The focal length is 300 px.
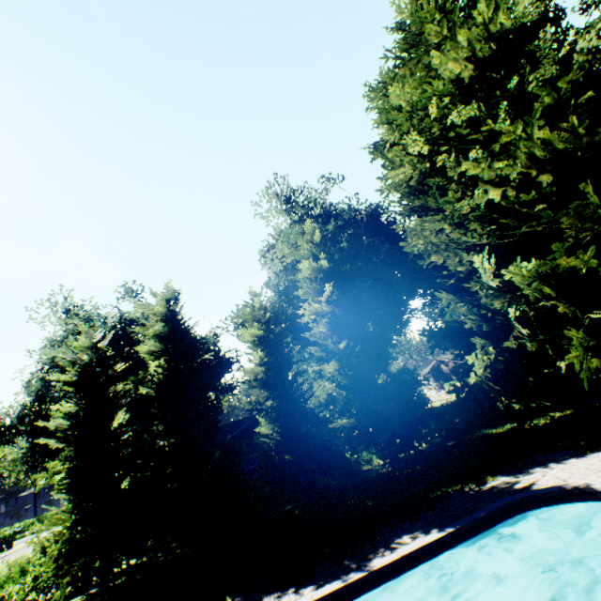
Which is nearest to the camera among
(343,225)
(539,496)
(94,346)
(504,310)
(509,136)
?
(539,496)

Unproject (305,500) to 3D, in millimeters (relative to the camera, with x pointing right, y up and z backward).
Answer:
(282, -10956, -16422)

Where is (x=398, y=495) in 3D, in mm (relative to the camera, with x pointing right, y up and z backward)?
(4095, -8131, -12539)

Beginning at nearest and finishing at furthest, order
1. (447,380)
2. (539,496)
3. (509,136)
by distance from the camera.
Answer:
(539,496)
(509,136)
(447,380)

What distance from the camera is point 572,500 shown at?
848cm

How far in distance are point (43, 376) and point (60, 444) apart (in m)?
15.6

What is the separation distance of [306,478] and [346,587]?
871cm

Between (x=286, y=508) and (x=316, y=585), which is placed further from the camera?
(x=286, y=508)

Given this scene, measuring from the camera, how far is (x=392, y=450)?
17234mm

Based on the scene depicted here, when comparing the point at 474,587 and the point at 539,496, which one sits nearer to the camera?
the point at 474,587

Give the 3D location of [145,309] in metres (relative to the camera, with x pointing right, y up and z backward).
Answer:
(-9.11, -0.52, -17.61)

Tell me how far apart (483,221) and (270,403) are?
1441cm

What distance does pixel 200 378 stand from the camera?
53.1ft

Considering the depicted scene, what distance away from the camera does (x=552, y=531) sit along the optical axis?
854cm

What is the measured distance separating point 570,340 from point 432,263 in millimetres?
8001

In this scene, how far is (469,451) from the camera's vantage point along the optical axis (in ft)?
50.0

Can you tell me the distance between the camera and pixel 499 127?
1134 centimetres

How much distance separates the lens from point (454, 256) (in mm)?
15555

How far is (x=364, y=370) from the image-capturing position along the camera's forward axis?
1766cm

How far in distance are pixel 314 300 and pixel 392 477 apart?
1078cm

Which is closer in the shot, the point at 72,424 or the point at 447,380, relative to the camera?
the point at 72,424

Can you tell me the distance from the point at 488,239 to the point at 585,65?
6655mm

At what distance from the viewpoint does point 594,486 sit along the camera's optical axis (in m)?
8.14
